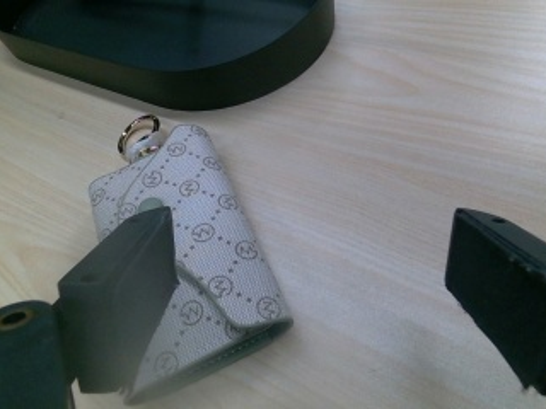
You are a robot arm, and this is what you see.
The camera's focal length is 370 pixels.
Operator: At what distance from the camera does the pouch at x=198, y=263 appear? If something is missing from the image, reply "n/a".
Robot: Approx. 13.6 cm.
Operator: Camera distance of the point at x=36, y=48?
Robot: Approx. 25.4 cm.
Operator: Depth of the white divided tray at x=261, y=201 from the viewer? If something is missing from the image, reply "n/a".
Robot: n/a
